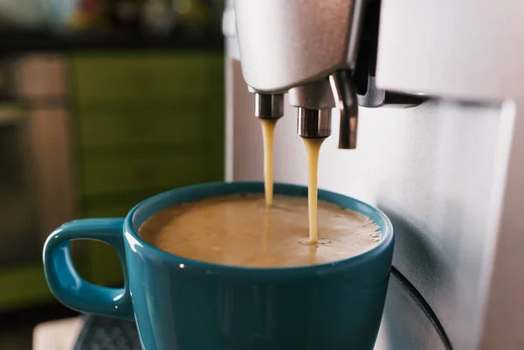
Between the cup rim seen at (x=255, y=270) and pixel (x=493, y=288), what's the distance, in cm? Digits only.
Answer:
7.8
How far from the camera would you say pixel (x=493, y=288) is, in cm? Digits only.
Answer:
26.4
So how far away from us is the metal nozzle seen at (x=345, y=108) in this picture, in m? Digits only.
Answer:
0.285
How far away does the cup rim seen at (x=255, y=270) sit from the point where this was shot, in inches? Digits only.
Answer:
11.1
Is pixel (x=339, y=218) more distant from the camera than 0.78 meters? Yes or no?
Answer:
no
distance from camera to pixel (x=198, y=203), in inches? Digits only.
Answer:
15.2
